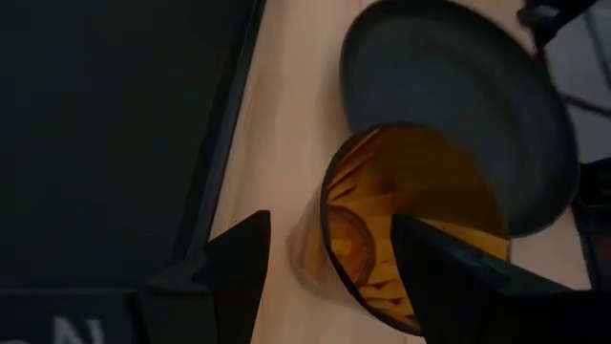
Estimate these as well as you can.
Operator: Where along the depth axis is the point at (396, 247), counting from the camera?
a: 6.6 cm b: 10.1 cm
Robot: b
Operator: Quick check: how far is the point at (256, 54) from the point at (153, 273)?
a: 19.1 cm b: 29.2 cm
Robot: a
Operator: depth of the point at (224, 188)
a: 22.2 cm b: 45.2 cm c: 10.9 cm
Robot: a
